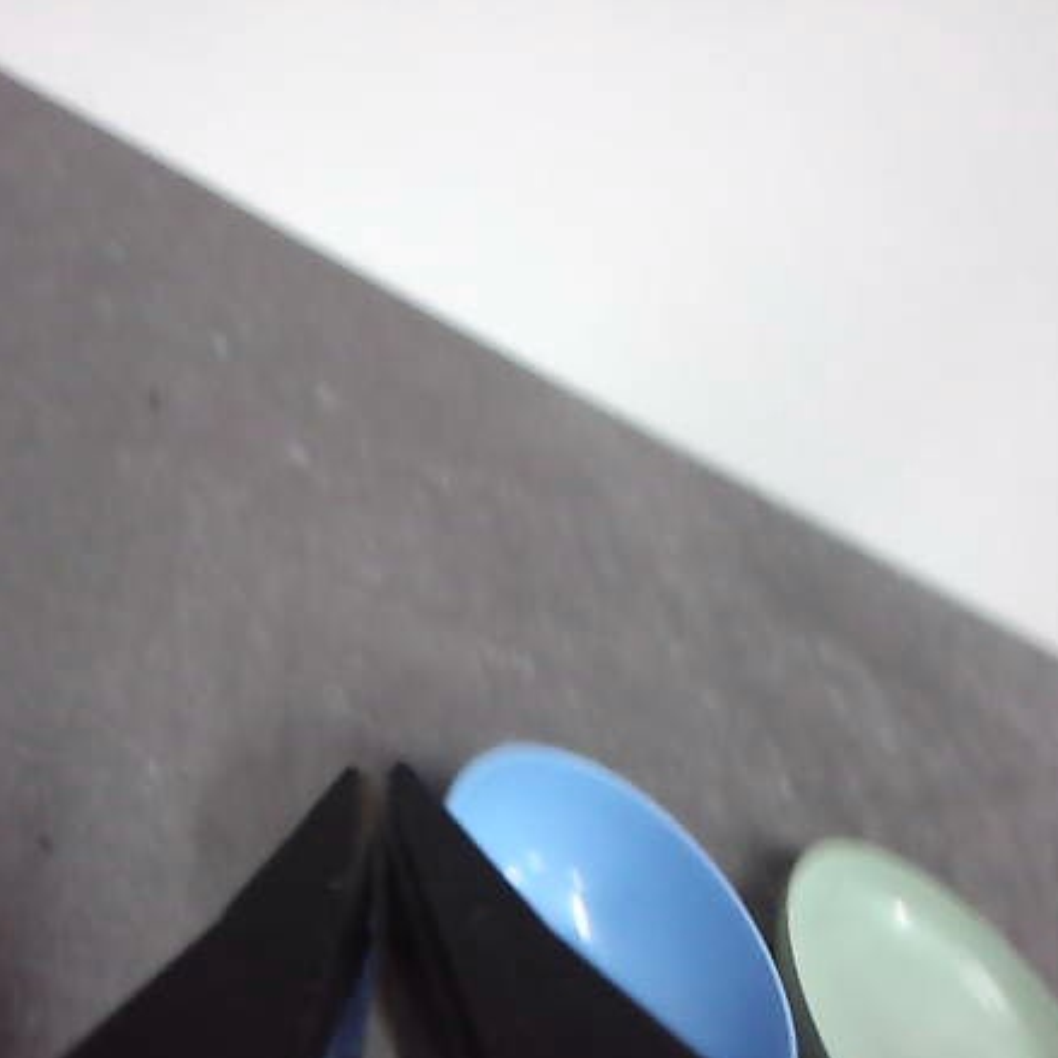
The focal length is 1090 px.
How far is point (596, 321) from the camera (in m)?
0.795
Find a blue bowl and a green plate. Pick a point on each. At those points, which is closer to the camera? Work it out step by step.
Blue bowl: pixel (610, 871), depth ≈ 39.3 cm
Green plate: pixel (921, 1011), depth ≈ 49.5 cm
Compare the depths: 39.3 < 49.5
Answer: blue bowl
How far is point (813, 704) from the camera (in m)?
0.669
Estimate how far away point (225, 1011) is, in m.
0.076
